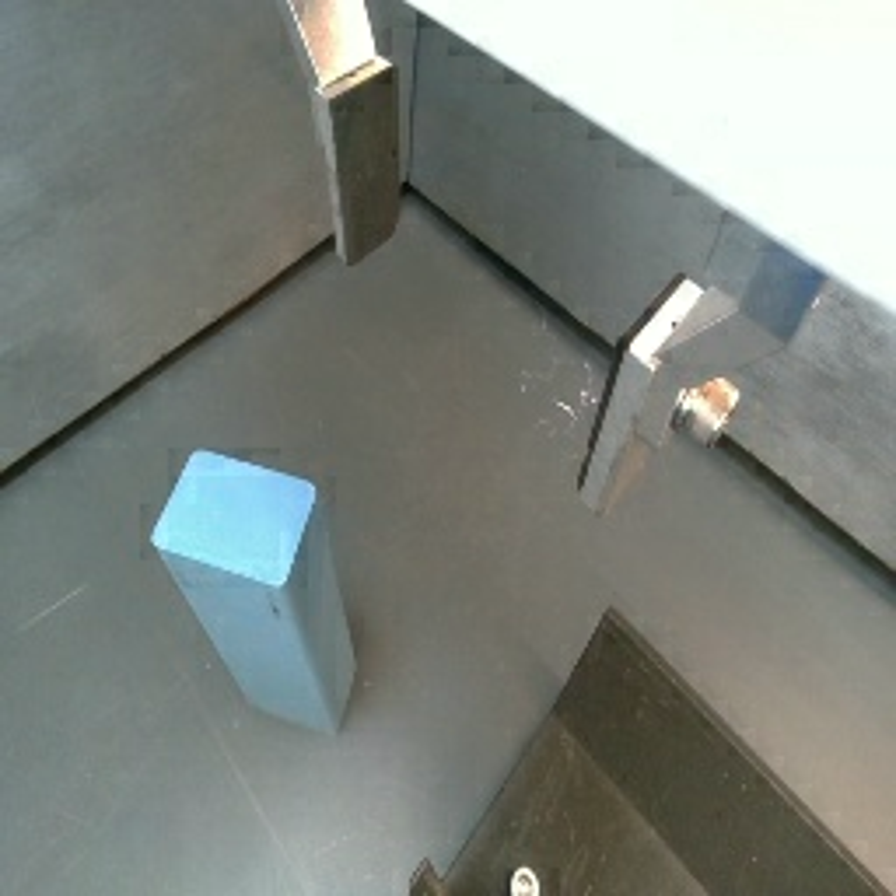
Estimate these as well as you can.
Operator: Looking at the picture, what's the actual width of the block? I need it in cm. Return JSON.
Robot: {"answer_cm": 4.5}
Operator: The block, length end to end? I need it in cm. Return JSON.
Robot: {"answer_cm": 10.3}
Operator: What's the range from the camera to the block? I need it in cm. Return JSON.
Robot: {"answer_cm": 14.8}
